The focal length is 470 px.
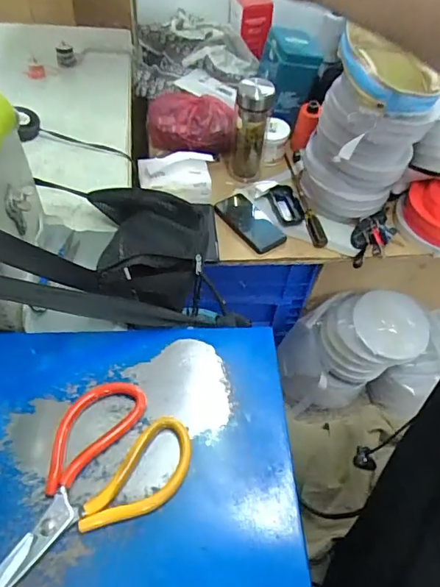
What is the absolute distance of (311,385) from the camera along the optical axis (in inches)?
45.03

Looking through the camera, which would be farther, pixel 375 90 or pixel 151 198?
pixel 375 90

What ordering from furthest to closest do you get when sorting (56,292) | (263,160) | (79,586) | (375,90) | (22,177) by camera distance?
(263,160) > (375,90) > (22,177) > (56,292) > (79,586)

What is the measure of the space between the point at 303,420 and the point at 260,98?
2.638 feet

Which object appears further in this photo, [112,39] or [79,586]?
[112,39]

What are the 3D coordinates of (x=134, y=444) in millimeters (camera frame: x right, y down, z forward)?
(-73, 128, 399)

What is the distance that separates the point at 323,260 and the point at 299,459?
499 mm

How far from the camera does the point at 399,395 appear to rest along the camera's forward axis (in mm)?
1160

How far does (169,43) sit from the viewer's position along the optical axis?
1.218 meters

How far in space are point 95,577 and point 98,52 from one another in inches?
34.61

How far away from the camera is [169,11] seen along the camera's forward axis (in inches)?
45.37

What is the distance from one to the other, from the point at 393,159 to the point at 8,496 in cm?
86.4

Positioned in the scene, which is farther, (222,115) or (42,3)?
(222,115)

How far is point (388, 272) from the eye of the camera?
3.648 feet

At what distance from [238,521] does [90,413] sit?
154 mm

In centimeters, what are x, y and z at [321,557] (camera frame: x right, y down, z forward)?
(10.0, 26.2, 46.7)

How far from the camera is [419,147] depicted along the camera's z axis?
0.961 meters

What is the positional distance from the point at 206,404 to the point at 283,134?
838mm

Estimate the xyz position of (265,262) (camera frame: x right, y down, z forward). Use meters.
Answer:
(0.092, -0.062, 0.940)

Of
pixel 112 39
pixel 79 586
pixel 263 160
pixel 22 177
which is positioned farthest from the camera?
pixel 263 160

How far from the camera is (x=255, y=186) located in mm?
1030

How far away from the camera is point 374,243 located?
0.970 metres

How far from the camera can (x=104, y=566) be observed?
350mm
